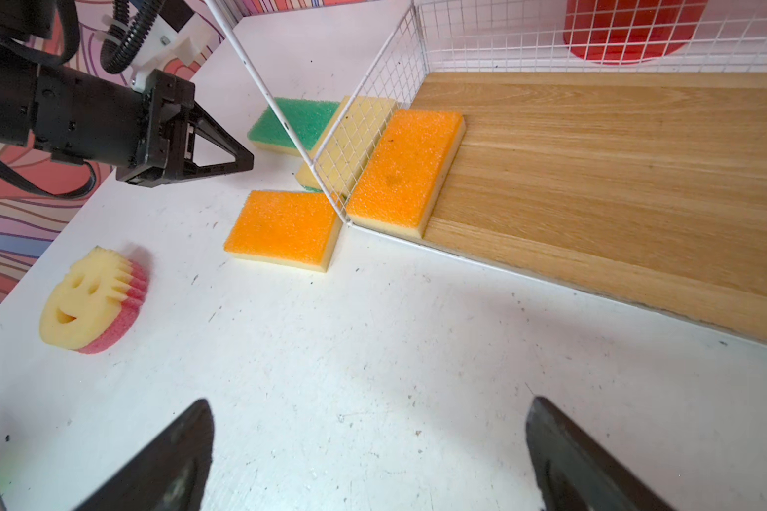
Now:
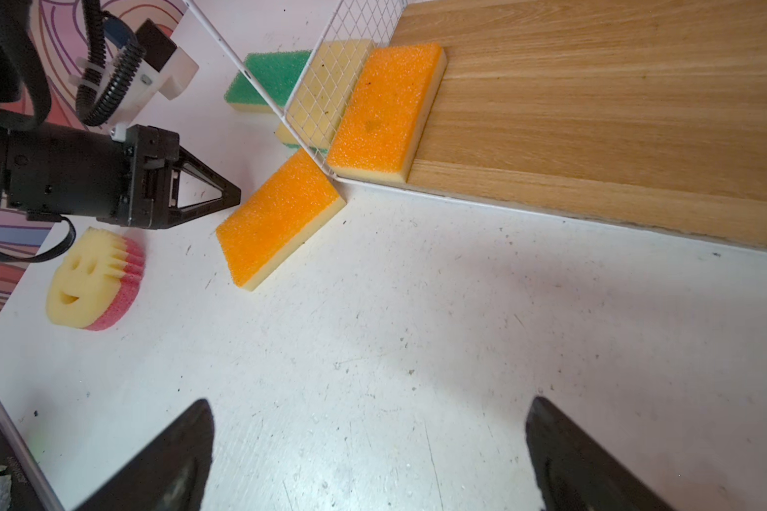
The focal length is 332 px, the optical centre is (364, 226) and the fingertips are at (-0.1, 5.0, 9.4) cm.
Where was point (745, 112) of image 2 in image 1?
[745, 210]
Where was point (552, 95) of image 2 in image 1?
[565, 172]
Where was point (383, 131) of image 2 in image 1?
[403, 187]
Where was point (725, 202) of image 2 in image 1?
[730, 293]
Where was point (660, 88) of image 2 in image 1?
[665, 178]
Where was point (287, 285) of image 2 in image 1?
[293, 327]
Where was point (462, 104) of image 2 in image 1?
[479, 170]
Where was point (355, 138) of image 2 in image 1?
[375, 191]
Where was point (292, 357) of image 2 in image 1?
[294, 404]
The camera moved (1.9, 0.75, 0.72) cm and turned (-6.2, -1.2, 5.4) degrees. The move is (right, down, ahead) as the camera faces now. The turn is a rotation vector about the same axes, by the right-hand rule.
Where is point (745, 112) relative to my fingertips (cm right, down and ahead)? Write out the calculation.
Match in image 1: (745, 210)
Lens distortion: small, but non-square pixels can throw off triangulation
Depth by eye ≈ 18.4 cm
Right of the camera ≈ 21.2 cm
Down from the camera ≈ -6.0 cm
Offset = (right, down, depth) - fingertips = (21.2, -6.0, 18.4) - (-0.1, 5.0, 9.4) = (21.3, -11.0, 9.0) cm
Between the fingers? no
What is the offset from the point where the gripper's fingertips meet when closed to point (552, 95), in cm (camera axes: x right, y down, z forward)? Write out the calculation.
Match in image 1: (565, 172)
Lens distortion: small
Without the rotation = (565, 172) rotated by (6.2, 1.2, -5.4) degrees = (572, 113)
Shift in x = 572 - 552 = 20 px
Pixels from centre = 572 - 364 = 208 px
Depth = (focal length × move right - pixels from centre × move ahead) / shift = (332 × 1.9 - 208 × 0.72) / 20 = (630.8 - 149.76) / 20 = 481.04 / 20 = 24.1 cm
Right of the camera ≈ 13.7 cm
Down from the camera ≈ -9.0 cm
Offset = (right, down, depth) - fingertips = (13.7, -9.0, 24.1) - (-0.1, 5.0, 9.4) = (13.8, -14.0, 14.7) cm
Between the fingers? no
